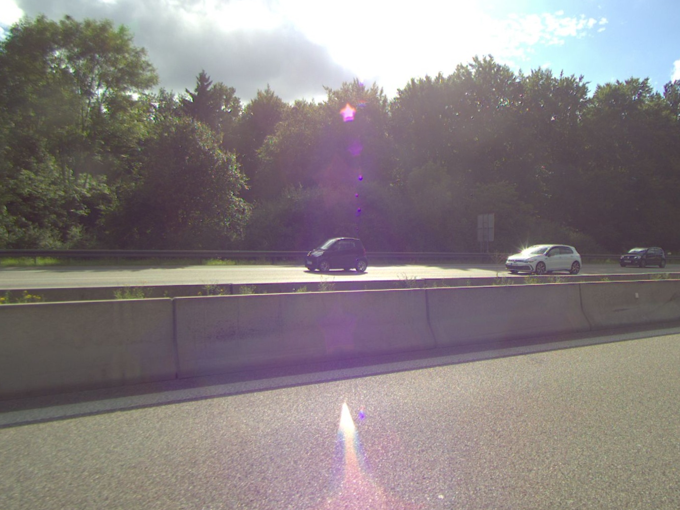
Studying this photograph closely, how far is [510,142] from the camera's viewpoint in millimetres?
56841

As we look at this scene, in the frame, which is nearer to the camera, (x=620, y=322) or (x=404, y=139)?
(x=620, y=322)

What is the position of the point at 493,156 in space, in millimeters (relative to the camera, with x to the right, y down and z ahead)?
(19540, -12085, 62324)

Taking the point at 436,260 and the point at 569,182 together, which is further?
the point at 569,182

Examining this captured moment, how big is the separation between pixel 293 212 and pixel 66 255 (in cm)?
1489

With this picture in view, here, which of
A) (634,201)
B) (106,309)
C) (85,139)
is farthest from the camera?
(634,201)

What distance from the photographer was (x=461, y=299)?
7.54m

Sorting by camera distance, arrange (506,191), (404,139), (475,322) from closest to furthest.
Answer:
(475,322) → (506,191) → (404,139)

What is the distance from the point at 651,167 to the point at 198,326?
2720 inches

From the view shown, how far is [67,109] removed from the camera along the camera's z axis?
27684mm

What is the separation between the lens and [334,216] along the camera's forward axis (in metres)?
36.5

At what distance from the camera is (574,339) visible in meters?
7.62

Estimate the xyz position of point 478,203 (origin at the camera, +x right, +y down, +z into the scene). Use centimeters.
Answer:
(1263, -456, 4473)

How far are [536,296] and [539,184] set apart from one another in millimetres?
51268

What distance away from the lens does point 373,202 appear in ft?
121

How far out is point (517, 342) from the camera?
23.7 feet

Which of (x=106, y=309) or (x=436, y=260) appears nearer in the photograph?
(x=106, y=309)

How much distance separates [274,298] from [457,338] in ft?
9.45

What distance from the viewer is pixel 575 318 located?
8.58m

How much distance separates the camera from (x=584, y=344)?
23.8ft

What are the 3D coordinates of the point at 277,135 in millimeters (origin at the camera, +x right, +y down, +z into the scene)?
(-5781, -10628, 45822)

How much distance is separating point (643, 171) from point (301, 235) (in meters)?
48.8

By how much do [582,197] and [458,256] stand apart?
93.0ft
